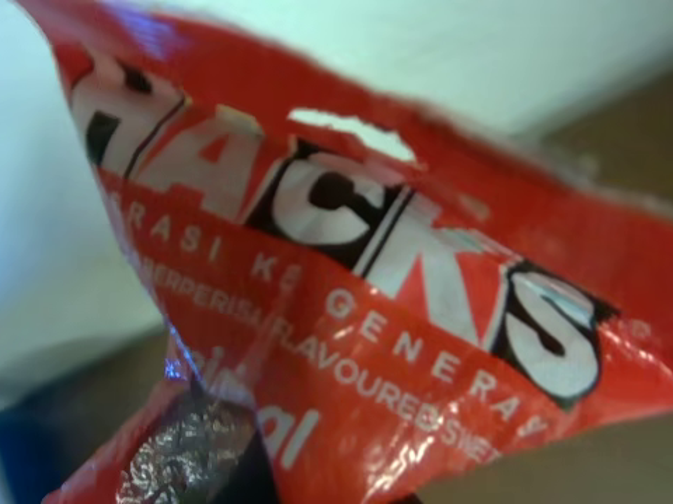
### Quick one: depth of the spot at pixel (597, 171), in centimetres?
33.7 cm

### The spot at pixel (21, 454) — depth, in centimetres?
31.0 cm

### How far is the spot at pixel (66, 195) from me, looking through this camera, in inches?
8.9 in

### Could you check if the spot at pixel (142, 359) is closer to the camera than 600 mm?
yes

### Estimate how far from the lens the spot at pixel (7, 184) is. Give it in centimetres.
20.4 cm

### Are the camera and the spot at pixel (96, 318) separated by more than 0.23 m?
yes

